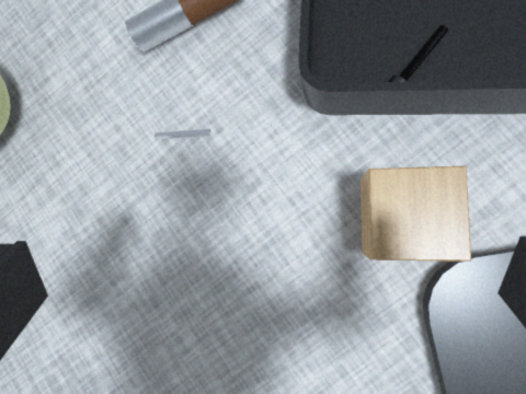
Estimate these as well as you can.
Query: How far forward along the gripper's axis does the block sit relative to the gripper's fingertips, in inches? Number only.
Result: 2.4
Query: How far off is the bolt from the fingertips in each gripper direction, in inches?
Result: right 2.9 / up 1.1 / forward 4.9
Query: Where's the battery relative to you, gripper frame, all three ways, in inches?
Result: left 2.1 / up 1.7 / forward 6.0
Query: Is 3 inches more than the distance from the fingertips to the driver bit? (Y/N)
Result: N
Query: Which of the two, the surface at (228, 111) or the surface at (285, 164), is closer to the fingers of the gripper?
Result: surface at (285, 164)
